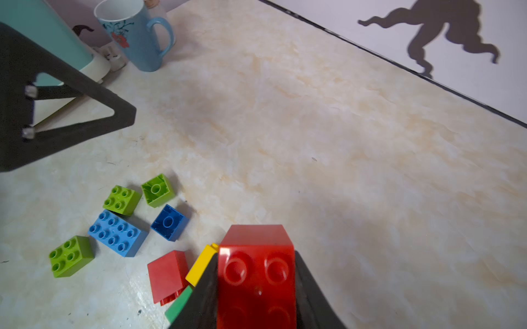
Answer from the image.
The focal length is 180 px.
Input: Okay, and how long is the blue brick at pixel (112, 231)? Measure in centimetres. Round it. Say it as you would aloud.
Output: seven centimetres
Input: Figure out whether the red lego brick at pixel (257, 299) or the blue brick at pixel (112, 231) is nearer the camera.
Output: the red lego brick
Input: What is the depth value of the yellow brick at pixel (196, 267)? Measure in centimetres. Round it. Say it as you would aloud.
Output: twenty-one centimetres
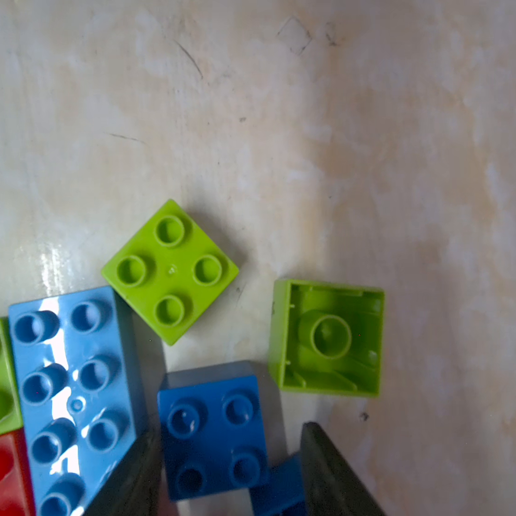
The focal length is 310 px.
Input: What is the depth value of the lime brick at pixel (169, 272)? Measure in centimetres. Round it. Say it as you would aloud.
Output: ten centimetres
